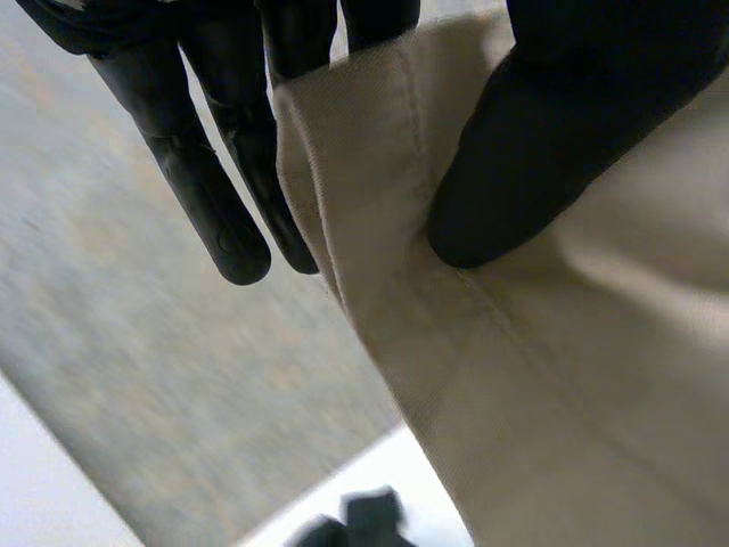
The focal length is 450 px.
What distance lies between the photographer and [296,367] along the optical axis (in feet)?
1.867

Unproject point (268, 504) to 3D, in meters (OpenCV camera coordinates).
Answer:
(-0.129, 0.302, 0.591)

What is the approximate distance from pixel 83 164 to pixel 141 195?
0.071 metres

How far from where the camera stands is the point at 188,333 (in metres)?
0.549

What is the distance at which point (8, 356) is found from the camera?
20.56 inches

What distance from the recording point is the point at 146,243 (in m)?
0.532

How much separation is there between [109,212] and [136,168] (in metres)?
0.061

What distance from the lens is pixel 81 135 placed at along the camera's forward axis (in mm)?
505

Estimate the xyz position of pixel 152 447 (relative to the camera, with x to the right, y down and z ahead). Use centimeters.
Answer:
(-26.9, 21.5, 56.0)

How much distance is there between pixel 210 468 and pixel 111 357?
0.188 metres

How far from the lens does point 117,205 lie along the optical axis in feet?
1.715

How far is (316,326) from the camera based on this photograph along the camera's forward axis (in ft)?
1.852

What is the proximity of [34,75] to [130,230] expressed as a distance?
0.632ft

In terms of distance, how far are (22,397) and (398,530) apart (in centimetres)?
46.9

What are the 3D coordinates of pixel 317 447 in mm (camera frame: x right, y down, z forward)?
(-64, 225, 589)

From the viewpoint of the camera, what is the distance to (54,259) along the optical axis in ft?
1.709

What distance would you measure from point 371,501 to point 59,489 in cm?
39.9

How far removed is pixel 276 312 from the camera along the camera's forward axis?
55.6 centimetres
